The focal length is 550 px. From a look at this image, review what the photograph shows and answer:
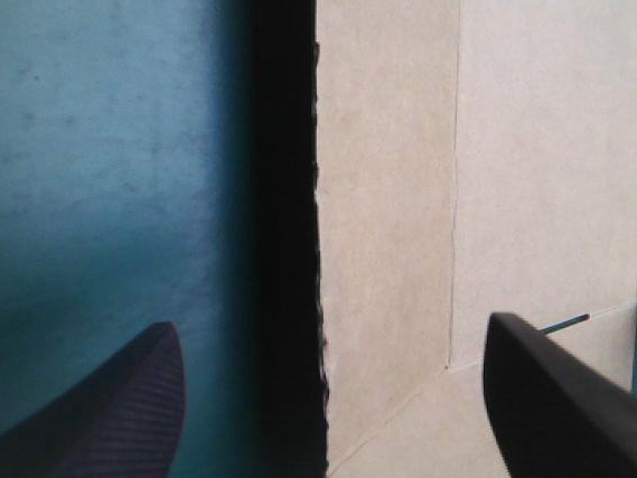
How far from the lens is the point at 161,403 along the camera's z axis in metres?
0.107

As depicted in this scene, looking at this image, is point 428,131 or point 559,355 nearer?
point 559,355

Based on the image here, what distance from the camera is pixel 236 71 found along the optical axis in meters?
0.180

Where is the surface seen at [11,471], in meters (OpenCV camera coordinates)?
(-0.036, 0.027, 0.068)

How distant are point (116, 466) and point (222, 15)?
137mm

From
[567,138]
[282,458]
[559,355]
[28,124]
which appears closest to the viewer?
[559,355]

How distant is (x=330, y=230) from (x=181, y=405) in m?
0.074

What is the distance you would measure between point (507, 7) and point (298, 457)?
0.704 ft

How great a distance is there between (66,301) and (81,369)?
2.1cm

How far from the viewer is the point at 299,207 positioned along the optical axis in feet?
0.657

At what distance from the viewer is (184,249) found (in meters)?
0.177

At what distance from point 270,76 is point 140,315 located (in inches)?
3.48

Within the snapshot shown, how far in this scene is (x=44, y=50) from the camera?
14.8 centimetres

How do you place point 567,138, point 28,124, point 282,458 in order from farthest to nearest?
1. point 567,138
2. point 282,458
3. point 28,124

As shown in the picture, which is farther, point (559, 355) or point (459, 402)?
point (459, 402)

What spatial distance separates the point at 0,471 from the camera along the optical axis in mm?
68

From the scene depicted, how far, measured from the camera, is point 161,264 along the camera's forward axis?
174 millimetres

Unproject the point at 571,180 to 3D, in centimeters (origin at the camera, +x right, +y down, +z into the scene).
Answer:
(13.7, -3.2, 29.7)

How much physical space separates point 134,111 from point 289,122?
0.053 meters

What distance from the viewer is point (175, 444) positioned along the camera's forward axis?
11.6cm

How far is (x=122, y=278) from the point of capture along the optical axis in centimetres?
16.8

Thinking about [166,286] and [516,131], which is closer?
[166,286]

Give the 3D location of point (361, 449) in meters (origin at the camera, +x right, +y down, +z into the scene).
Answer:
(0.015, 0.073, 0.196)
